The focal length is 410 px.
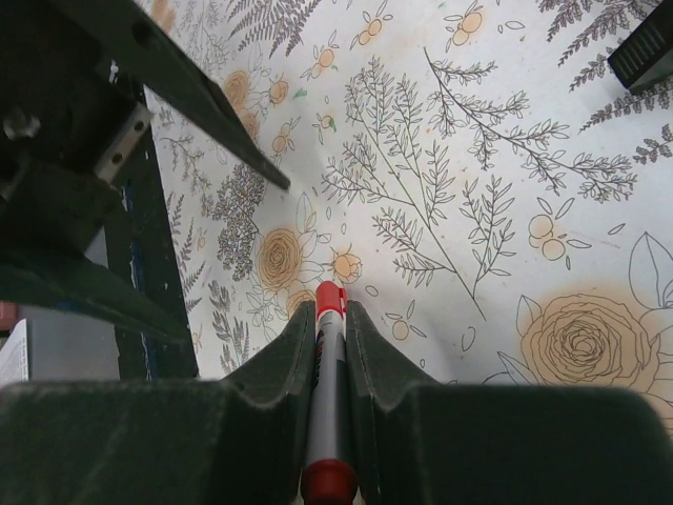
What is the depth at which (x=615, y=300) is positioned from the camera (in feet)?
0.471

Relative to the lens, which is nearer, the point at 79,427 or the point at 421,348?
the point at 79,427

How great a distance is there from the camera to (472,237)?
0.592ft

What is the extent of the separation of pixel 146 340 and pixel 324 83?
0.261m

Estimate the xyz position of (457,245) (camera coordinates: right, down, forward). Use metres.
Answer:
(0.054, -0.005, 0.184)

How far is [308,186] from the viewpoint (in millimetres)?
252

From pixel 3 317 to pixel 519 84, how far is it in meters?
0.789

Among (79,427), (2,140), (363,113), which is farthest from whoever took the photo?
(363,113)

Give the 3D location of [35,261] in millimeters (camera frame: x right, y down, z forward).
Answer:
(-125, 2, 169)

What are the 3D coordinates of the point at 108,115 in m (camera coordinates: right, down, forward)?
(-0.112, -0.070, 0.201)

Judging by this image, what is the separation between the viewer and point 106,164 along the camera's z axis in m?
0.207

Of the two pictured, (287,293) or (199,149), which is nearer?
(287,293)

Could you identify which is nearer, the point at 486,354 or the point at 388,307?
the point at 486,354

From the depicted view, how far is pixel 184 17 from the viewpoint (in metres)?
0.395

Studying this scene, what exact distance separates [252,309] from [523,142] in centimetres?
18.5

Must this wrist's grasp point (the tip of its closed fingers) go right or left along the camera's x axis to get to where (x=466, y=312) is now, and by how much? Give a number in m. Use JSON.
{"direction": "right", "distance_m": 0.057}

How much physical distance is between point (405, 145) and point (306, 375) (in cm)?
15.0

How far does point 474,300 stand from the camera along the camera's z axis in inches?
6.93

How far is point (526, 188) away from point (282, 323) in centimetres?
15.4

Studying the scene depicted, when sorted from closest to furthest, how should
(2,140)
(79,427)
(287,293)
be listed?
(79,427), (2,140), (287,293)

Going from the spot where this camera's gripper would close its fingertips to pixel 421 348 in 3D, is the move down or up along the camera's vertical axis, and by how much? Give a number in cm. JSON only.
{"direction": "down", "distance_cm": 2.3}

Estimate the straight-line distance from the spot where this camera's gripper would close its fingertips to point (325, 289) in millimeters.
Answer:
45

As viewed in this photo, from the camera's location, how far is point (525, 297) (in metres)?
0.163

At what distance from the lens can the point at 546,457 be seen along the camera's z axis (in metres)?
0.031

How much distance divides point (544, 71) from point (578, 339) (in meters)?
0.109

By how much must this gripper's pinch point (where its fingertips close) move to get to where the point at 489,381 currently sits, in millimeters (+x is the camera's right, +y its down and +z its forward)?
(64, 31, 18)

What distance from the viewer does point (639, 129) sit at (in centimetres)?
14.5
